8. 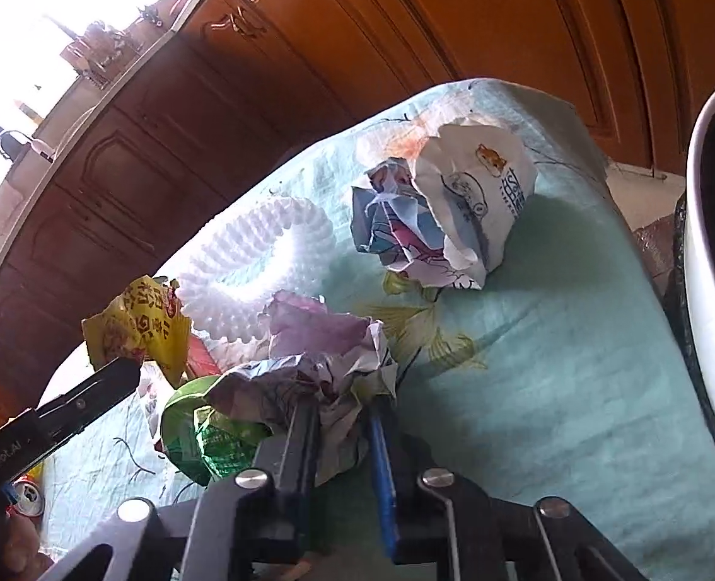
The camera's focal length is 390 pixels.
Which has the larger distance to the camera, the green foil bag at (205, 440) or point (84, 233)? point (84, 233)
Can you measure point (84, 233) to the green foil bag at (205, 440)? 141.5 centimetres
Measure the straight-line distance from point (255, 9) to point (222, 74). 51.8 centimetres
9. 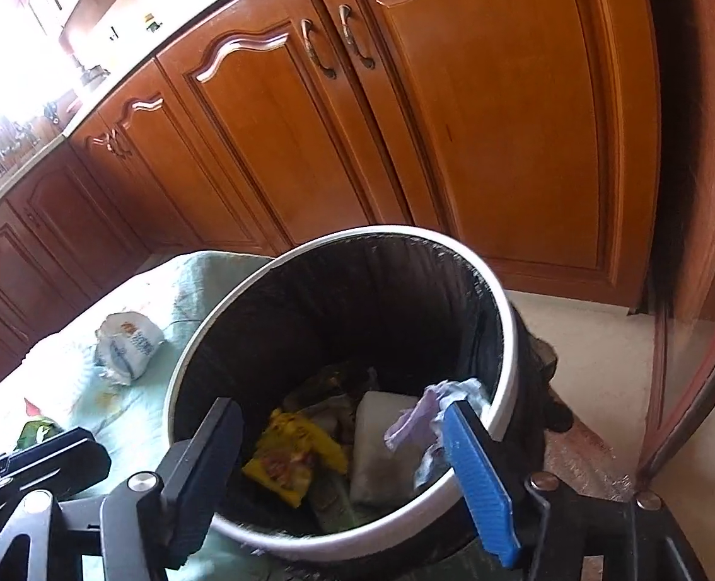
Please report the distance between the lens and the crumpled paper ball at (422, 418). 22.1 centimetres
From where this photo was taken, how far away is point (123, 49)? 116.3 centimetres
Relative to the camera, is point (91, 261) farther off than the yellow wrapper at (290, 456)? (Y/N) Y
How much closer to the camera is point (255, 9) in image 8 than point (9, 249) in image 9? 26.0 centimetres
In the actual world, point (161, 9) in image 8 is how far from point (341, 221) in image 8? 182.1 centimetres
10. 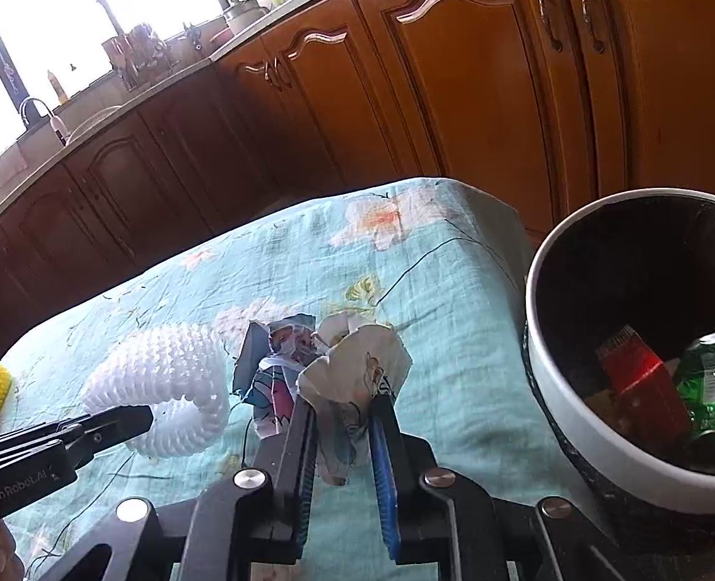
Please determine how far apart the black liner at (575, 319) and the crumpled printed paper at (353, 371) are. 17.5 centimetres
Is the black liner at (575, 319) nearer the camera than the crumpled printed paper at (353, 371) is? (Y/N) N
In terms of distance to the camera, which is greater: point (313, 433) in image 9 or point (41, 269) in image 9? point (41, 269) in image 9
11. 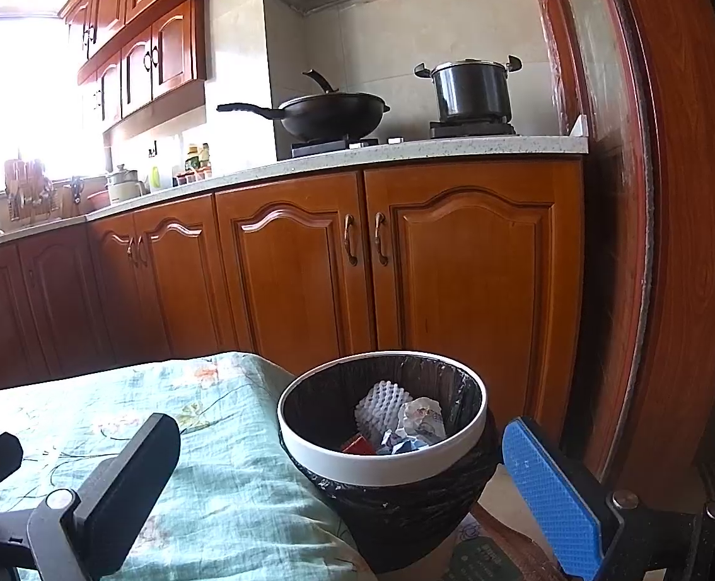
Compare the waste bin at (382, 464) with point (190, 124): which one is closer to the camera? the waste bin at (382, 464)
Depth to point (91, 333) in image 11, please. 142.8 centimetres
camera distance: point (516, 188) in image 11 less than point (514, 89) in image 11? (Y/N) Y
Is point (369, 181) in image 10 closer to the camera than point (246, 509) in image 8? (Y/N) N
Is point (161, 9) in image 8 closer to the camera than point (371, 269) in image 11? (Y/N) N
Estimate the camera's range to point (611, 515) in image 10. 11.5 centimetres
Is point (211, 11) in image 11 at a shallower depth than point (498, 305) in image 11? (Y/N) N
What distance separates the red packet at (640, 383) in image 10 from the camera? 15.3 centimetres
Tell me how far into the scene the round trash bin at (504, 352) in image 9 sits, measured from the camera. 15.4 centimetres
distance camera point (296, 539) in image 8 6.5 centimetres
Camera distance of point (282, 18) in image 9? 49.2 centimetres
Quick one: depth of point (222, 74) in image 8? 122.3 centimetres
